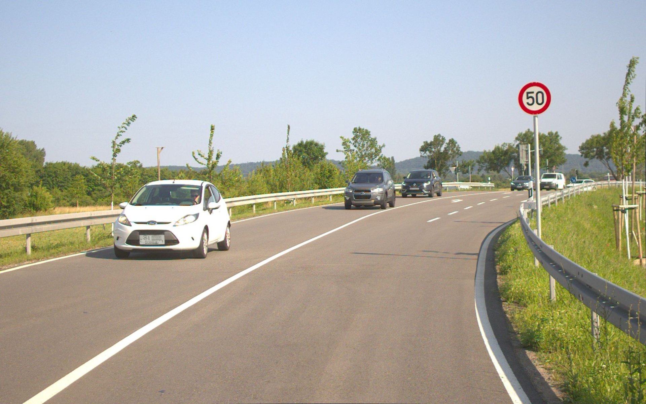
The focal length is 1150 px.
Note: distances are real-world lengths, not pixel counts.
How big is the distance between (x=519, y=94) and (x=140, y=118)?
22232 mm

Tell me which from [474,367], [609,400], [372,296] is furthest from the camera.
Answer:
[372,296]

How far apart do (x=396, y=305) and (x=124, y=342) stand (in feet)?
13.9

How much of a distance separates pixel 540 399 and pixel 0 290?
29.9 ft

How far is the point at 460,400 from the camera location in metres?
8.08

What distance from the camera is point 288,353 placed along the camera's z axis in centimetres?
994

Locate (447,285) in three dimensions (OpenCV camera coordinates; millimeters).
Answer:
(1787, 1235, 16263)

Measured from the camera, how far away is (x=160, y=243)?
21482 mm

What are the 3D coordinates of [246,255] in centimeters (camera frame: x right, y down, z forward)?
(-141, 108, 2194)

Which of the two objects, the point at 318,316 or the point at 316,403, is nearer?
the point at 316,403

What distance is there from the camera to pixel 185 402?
25.4 ft

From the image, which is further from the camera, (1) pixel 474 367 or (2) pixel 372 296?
(2) pixel 372 296

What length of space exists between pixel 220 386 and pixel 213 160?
4697cm

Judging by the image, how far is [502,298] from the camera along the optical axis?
14.7 m

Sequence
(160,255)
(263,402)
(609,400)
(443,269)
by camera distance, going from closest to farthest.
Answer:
(609,400)
(263,402)
(443,269)
(160,255)

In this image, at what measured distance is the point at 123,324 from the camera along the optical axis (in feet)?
38.9

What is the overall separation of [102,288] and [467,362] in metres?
7.10

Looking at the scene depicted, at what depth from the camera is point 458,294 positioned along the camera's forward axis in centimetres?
1507

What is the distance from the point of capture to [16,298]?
1406 centimetres

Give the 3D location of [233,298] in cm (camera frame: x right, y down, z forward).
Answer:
(-109, 123, 1430)

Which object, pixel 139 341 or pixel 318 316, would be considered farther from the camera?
pixel 318 316

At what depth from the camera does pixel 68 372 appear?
8.93 m

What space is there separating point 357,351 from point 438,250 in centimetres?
1344
